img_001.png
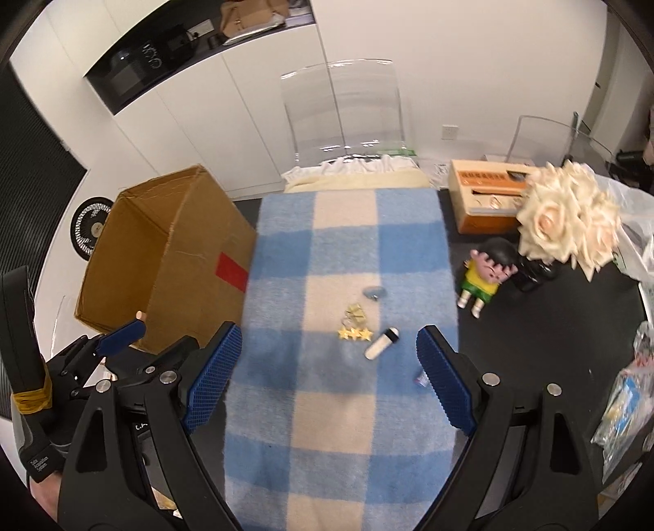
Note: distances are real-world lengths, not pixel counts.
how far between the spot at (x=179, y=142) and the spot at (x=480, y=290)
1547 millimeters

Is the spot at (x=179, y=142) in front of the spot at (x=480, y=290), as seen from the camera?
No

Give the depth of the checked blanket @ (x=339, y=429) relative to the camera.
324 millimeters

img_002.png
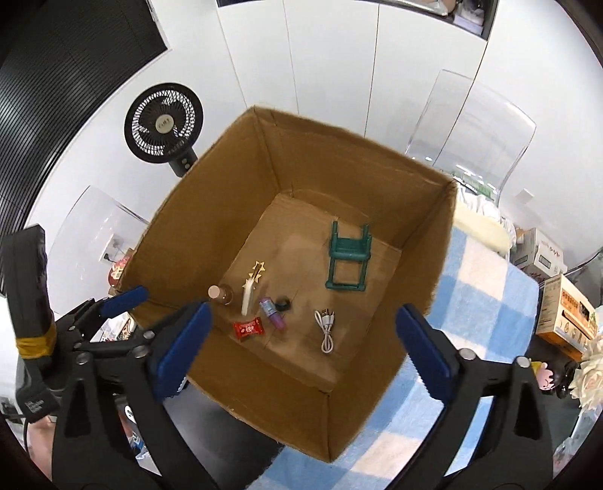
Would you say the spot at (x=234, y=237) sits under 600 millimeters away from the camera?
Yes

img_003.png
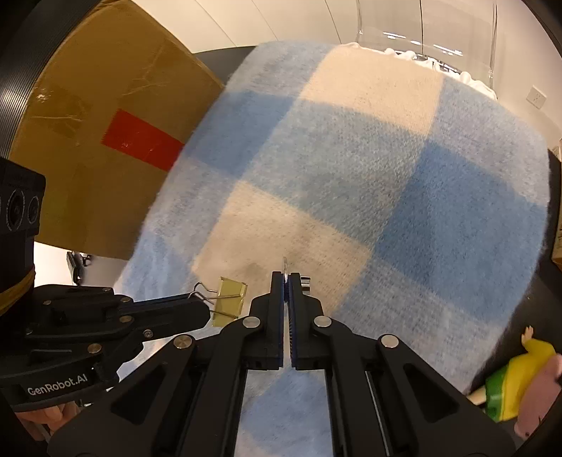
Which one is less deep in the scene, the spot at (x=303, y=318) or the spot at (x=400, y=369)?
The spot at (x=400, y=369)

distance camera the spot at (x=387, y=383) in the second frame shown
137 millimeters

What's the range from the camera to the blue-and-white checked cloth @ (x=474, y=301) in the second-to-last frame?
335 millimeters

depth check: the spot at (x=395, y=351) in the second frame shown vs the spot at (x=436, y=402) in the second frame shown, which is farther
The spot at (x=436, y=402) in the second frame shown

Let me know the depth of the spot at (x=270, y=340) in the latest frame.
71 millimeters

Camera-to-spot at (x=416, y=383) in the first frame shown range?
334 millimeters

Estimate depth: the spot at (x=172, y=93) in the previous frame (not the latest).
442 millimeters

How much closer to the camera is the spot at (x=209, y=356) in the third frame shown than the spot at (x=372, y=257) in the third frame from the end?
379 millimeters

